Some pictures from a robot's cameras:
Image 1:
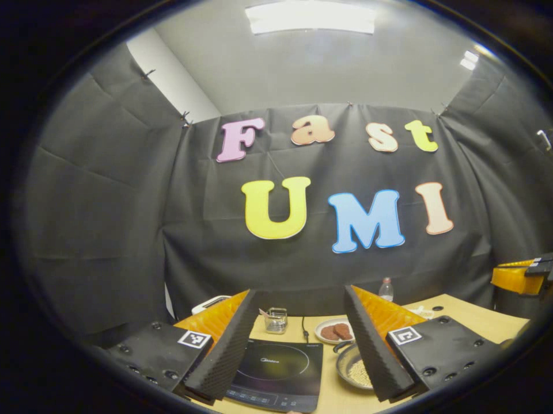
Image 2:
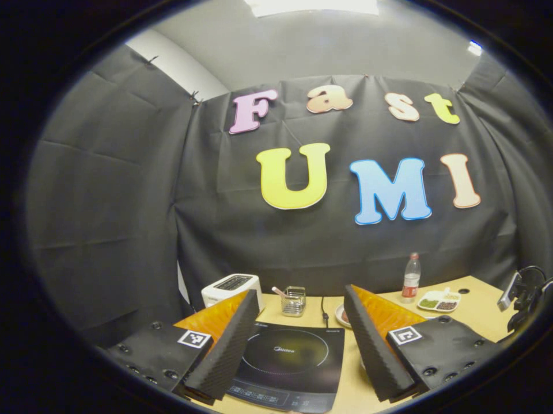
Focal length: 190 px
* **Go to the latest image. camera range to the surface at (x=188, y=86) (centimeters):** 150.8
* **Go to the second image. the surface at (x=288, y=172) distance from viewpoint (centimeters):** 85.6
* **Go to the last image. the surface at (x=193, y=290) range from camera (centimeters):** 88.0
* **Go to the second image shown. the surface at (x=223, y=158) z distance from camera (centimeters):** 95.8
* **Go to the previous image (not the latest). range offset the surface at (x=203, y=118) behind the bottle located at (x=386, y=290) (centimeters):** 157.8
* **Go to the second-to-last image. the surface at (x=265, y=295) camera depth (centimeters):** 80.4
